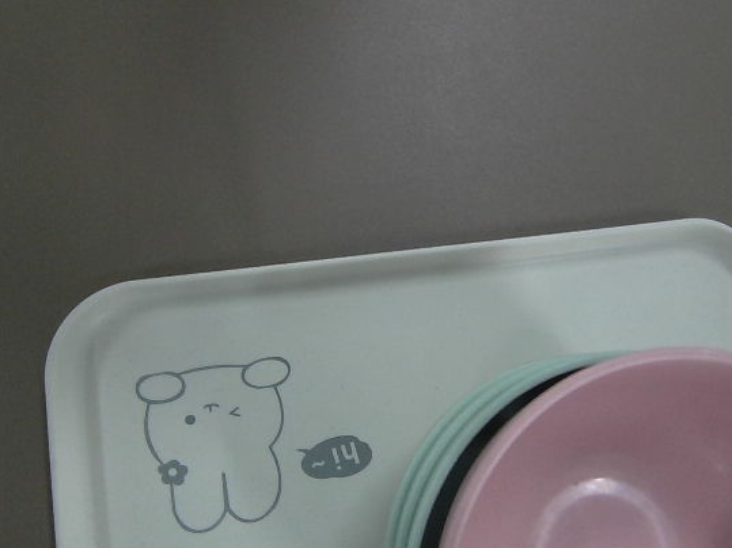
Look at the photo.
<question>I'm trying to tell which is farther from the camera, the spot at pixel (717, 399) or the spot at pixel (424, 354).</question>
<answer>The spot at pixel (424, 354)</answer>
<question>Distance to the spot at pixel (14, 181) exceeds distance to the green rims at (427, 474) by how much? Round it.</question>
<answer>Approx. 0.06 metres</answer>
<question>For this photo, is the pink bowl at (636, 501) or the spot at pixel (495, 228) closer to the camera?</question>
<answer>The pink bowl at (636, 501)</answer>
